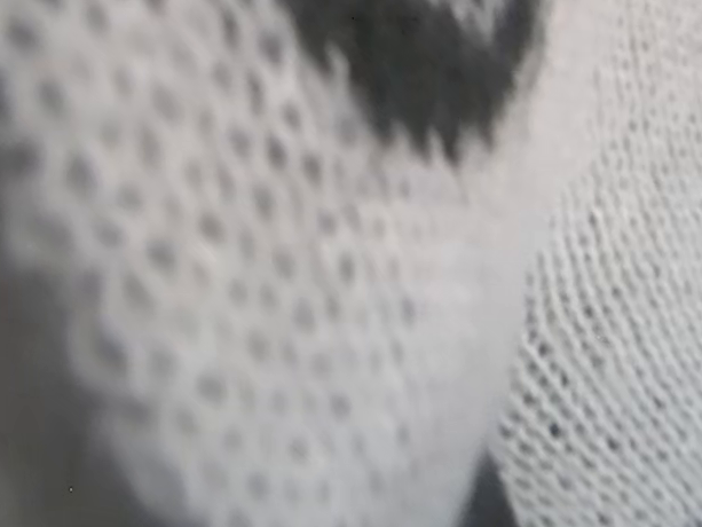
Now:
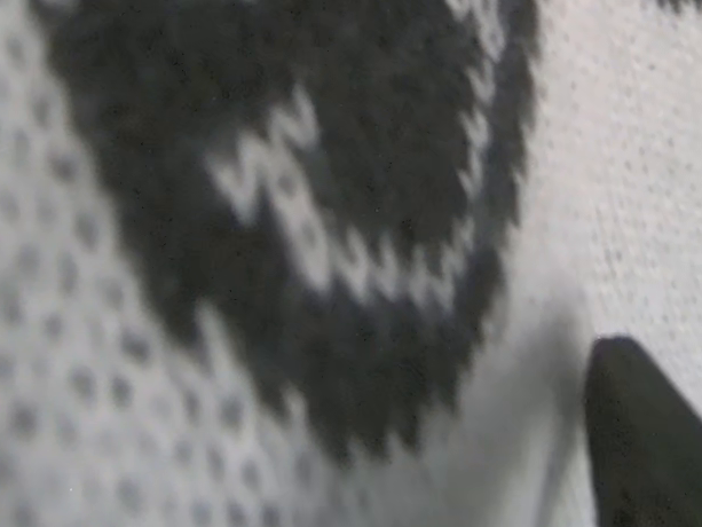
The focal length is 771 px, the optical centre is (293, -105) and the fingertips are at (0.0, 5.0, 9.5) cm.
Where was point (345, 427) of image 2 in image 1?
[388, 104]
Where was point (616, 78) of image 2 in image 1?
out of view
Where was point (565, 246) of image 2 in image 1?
[591, 23]
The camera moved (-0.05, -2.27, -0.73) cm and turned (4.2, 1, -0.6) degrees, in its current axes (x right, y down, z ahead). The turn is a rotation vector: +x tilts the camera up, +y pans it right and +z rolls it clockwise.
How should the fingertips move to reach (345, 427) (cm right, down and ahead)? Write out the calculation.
Match in image 1: (388, 104)
Lens distortion: small, but non-square pixels can throw off triangulation
Estimated depth ≈ 6.8 cm
Right of the camera ≈ 0.4 cm
Down from the camera ≈ 4.4 cm
Offset = (right, down, depth) - fingertips = (0.4, 4.4, 6.8) - (0.0, 5.0, 9.5) = (0.4, -0.6, -2.7) cm
Would closing now pinch that exact spot? maybe
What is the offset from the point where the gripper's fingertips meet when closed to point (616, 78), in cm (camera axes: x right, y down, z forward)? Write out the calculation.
Match in image 1: out of view, so can't triangulate
Estimated depth ≈ 11.1 cm
Right of the camera = (x - centre x) × depth / focal length = (616 - 293) × 11.1 / 771 = 4.7 cm
Down from the camera = (y - centre y) × depth / focal length = (78 - (-105)) × 11.1 / 771 = 2.6 cm
Offset = (right, down, depth) - fingertips = (4.7, 2.6, 11.1) - (0.0, 5.0, 9.5) = (4.7, -2.4, 1.6) cm
Would closing now pinch that exact spot? no
